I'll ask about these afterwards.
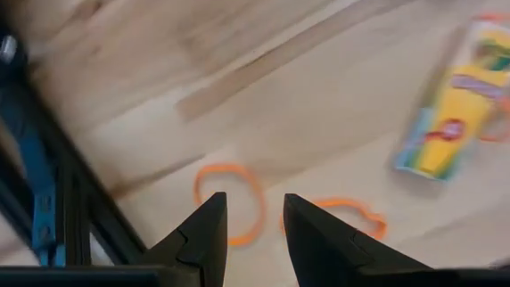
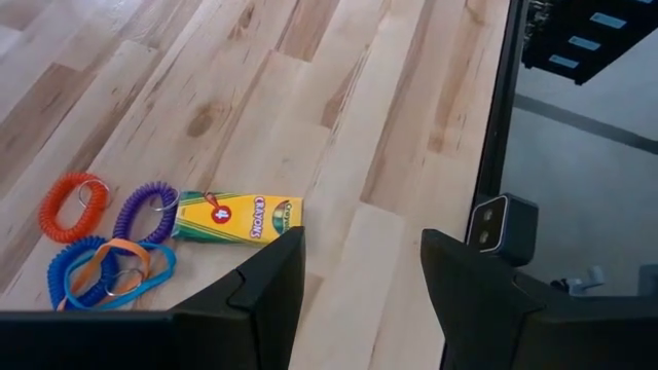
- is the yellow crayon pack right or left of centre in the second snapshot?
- left
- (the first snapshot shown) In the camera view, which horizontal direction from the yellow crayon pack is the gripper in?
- left
